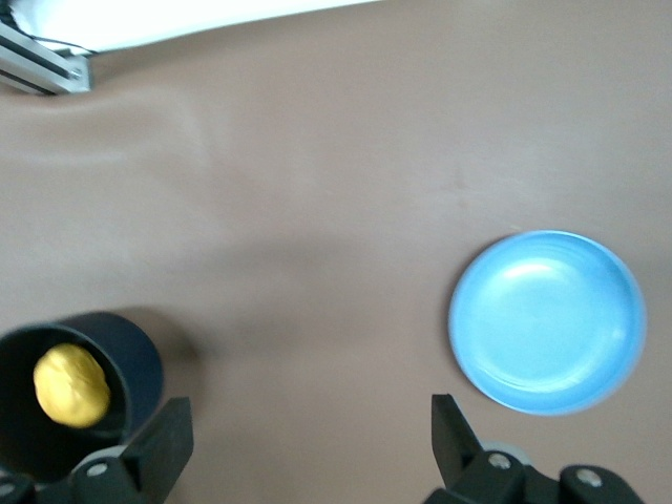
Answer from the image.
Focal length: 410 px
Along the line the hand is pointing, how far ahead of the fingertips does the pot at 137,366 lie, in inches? Approx. 10.1in.
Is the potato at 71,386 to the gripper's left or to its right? Left.
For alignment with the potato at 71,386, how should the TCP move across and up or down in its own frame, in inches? It's 10.9in to the left and 4.6in down.
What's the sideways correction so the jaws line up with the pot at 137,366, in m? 0.200m to the left or so.
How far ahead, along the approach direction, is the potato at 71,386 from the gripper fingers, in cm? 26.4cm more.
